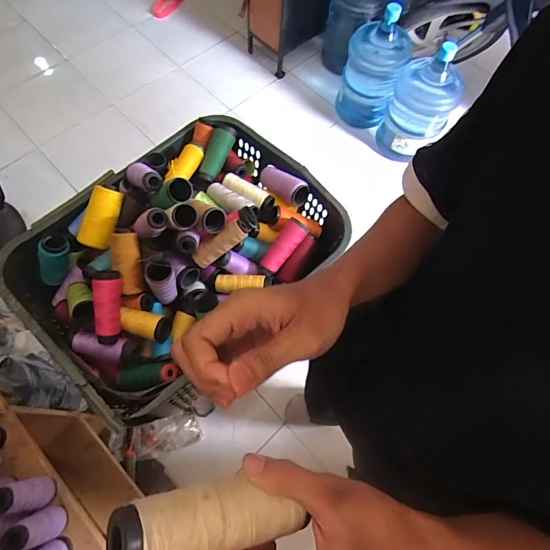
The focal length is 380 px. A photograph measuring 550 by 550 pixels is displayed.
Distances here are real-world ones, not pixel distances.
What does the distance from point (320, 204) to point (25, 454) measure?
0.698 metres

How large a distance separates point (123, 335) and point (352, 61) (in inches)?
62.59

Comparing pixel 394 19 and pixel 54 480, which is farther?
pixel 394 19

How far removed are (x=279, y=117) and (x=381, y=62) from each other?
51.7 centimetres

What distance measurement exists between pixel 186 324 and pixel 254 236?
21.1cm

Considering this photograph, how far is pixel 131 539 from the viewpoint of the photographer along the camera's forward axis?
0.183 meters

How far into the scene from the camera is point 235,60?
1.918 meters

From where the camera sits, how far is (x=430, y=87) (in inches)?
59.54

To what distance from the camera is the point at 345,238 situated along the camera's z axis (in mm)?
706

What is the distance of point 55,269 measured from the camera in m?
0.676

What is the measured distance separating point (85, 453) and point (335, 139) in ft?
5.259

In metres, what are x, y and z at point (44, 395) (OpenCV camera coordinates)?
(-0.535, 0.280, 0.869)

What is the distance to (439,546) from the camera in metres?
0.230

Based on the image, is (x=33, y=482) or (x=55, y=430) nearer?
(x=33, y=482)

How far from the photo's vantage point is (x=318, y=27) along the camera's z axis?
2.008 meters

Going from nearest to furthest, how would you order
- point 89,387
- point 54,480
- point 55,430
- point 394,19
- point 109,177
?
1. point 89,387
2. point 54,480
3. point 109,177
4. point 55,430
5. point 394,19

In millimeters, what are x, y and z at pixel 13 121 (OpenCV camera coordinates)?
(-1217, -711, 1742)

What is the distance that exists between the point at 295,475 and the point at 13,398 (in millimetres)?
851

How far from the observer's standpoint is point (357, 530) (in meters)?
0.216

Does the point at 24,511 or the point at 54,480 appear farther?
the point at 54,480

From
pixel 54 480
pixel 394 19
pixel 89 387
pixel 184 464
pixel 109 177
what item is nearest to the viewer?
pixel 89 387

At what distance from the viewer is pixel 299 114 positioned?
1.836 m

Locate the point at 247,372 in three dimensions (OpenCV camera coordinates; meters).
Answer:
(-0.016, 0.057, 0.220)
